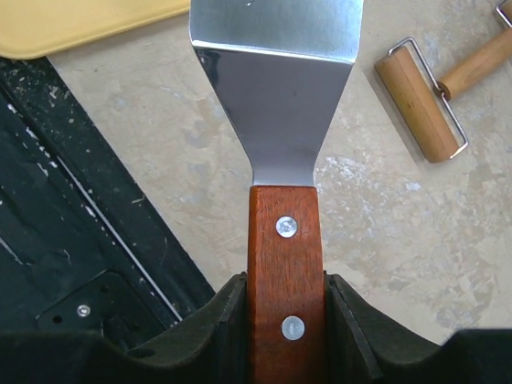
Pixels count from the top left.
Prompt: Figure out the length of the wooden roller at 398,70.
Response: 4.1 inches or so.

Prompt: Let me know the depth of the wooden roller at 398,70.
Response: Around 13.1 inches.

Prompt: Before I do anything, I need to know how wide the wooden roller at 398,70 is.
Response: About 1.2 inches, judging by the image.

